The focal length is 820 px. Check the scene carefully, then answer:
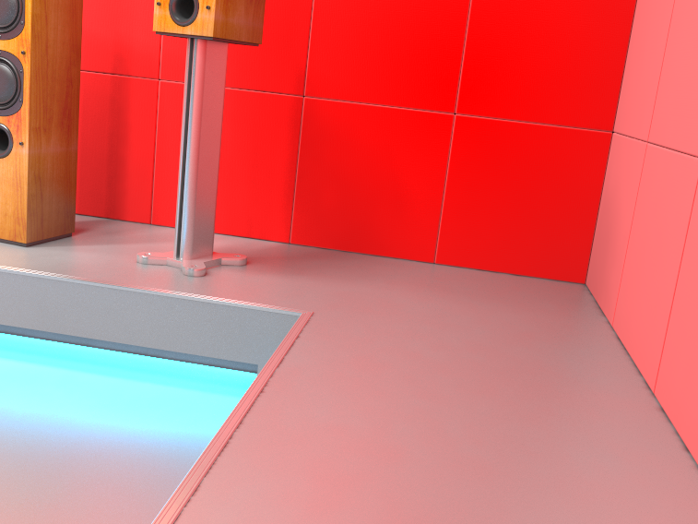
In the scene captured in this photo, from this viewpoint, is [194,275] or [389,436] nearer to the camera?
[389,436]

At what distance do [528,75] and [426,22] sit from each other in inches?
14.4

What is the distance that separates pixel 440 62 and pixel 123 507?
1.70 meters

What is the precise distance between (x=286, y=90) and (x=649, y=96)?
114cm

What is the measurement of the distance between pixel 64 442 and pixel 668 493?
1214mm

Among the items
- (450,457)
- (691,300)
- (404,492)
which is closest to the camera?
(404,492)

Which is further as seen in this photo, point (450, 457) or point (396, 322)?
point (396, 322)

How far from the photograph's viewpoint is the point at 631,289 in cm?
206

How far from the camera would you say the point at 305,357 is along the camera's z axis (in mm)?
1721

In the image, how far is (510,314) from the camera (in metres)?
2.24

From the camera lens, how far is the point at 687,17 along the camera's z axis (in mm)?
1888

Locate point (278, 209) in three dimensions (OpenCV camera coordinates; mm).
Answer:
(-243, -178, 2793)

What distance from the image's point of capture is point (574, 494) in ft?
4.13

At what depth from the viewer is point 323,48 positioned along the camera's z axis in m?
2.66

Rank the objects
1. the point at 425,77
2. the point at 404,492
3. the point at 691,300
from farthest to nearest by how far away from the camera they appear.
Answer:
the point at 425,77
the point at 691,300
the point at 404,492

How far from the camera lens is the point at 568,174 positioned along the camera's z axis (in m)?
2.64

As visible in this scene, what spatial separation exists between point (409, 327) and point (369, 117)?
3.06ft

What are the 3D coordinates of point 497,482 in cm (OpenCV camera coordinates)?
(23, 34, 127)

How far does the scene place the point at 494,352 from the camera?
1896mm

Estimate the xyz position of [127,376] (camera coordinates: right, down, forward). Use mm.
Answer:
(-585, 304, 2155)

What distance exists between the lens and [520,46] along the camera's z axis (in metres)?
2.58

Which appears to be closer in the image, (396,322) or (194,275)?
(396,322)

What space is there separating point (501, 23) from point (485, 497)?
5.79ft
